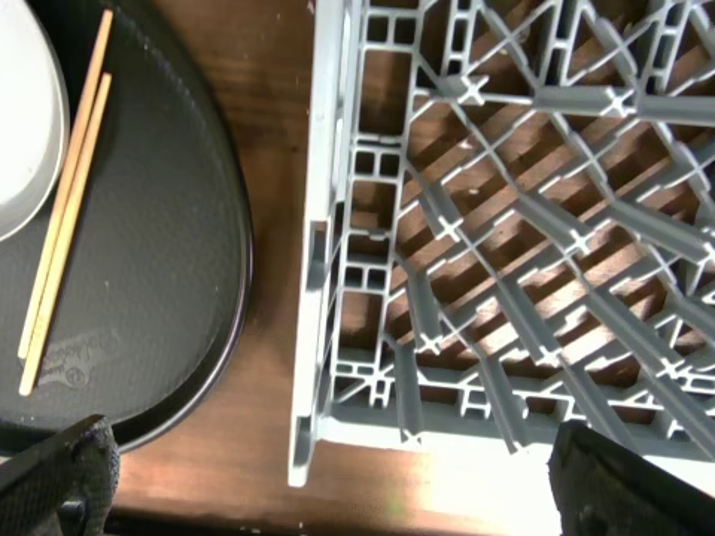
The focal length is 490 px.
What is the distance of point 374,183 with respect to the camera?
282 mm

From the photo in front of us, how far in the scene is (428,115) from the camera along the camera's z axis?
0.891ft

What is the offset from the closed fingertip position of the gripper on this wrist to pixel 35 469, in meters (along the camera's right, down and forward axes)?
(-0.042, -0.005, -0.027)

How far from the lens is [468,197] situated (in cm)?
29.0

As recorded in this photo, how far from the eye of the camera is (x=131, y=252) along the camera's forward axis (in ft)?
1.01

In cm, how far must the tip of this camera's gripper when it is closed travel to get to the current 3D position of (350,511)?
32.7

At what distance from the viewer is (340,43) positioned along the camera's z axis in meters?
0.17

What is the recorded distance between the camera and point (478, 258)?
285mm

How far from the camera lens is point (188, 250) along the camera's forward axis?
30.5 cm

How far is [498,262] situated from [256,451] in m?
0.23

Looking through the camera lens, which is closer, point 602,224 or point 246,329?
point 602,224

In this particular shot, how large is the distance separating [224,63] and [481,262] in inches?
7.36

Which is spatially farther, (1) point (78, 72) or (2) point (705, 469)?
(2) point (705, 469)

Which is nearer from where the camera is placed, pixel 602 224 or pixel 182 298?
pixel 602 224

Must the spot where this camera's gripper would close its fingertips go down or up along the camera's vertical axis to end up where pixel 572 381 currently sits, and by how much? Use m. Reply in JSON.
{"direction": "down", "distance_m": 0.035}

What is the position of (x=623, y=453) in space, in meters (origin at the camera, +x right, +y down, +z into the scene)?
(0.042, 0.030, 0.079)

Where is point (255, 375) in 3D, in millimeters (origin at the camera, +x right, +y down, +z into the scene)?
(-73, 77, 340)

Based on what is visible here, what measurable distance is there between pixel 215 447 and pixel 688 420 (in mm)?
309

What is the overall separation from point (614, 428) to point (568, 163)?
0.14 meters

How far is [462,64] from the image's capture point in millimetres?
249

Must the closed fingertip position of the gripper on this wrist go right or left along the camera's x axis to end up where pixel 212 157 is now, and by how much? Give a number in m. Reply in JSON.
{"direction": "left", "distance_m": 0.081}

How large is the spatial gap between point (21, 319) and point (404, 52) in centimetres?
31.2

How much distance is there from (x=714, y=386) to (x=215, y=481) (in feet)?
1.16

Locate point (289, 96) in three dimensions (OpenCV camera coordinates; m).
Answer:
(-0.039, -0.098, 0.274)

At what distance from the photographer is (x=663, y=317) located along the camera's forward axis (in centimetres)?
29.6
